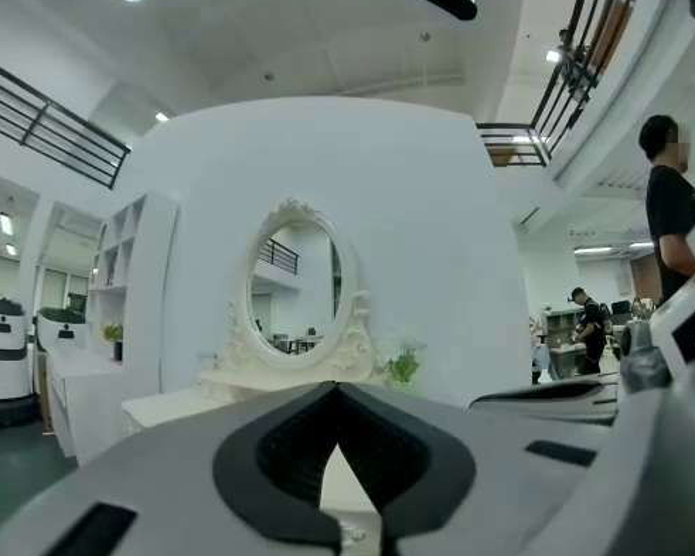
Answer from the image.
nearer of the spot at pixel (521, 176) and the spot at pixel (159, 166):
The spot at pixel (159, 166)
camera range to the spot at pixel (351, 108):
102.5 cm
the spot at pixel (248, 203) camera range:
103.8 cm
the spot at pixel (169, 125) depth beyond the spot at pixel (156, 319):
67.6 cm
